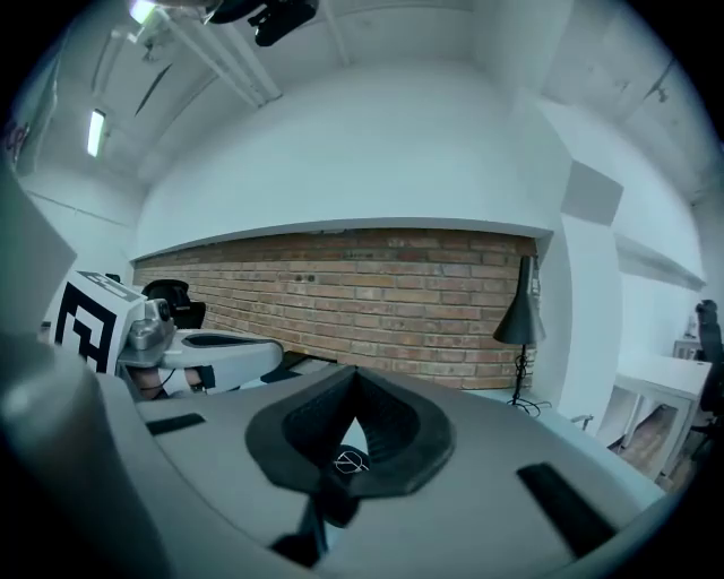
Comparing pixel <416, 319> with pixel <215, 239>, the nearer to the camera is pixel <416, 319>.
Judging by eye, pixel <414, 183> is 23.2 inches from the camera.
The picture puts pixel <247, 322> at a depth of 33.8 inches.
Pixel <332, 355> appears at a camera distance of 28.8 inches.
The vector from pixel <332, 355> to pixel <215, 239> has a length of 40.2 inches.
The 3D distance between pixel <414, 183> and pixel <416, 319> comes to 21.3 inches.
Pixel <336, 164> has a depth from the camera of 26.6 inches.
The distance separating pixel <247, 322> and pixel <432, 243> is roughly 41.2 inches.
